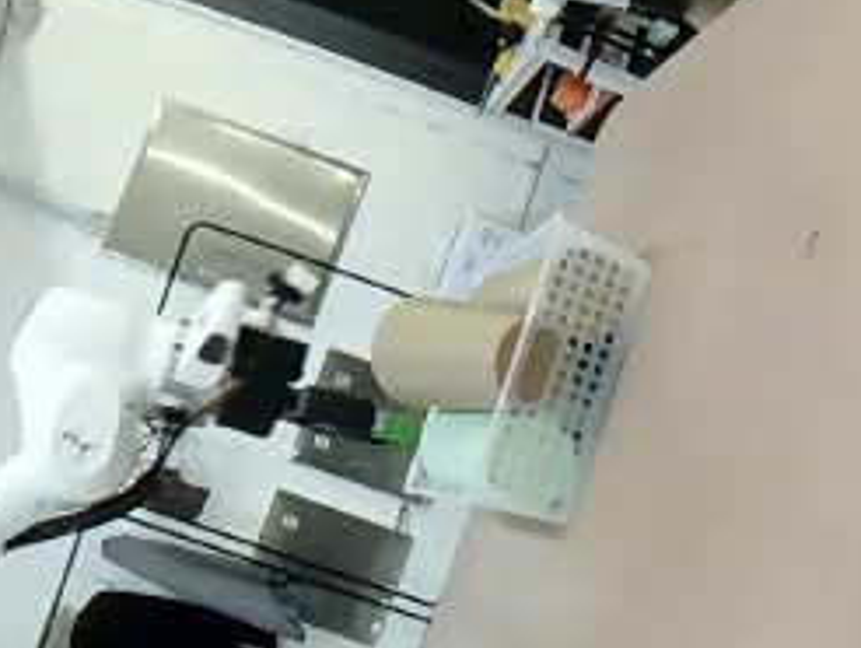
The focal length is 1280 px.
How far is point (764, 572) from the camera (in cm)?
52.6
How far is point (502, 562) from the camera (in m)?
0.988
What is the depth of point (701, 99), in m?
0.854
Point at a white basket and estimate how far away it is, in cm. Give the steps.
Pixel: (589, 281)
Edge pixels: (486, 505), (588, 237)
Size in the image = sqrt((588 - 486)^2 + (505 - 237)^2) = 287 px
Real size: about 19.0 cm
Depth = focal length * real size / size in the image = 1280 * 19.0 / 287 = 84.7 cm
